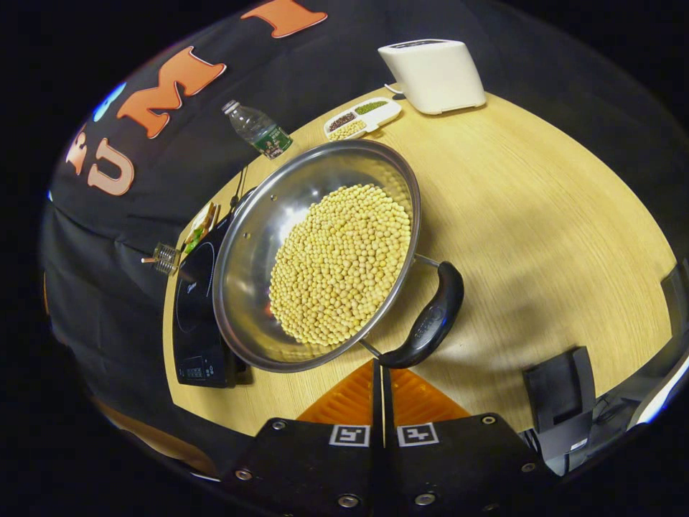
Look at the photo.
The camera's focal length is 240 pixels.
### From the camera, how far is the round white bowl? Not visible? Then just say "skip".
skip

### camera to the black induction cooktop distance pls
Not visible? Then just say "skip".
33.4 cm

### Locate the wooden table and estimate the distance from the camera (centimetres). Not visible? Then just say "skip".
(545, 216), 15.1 cm

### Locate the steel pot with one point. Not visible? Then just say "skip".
(252, 237)

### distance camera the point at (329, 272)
23.7 cm

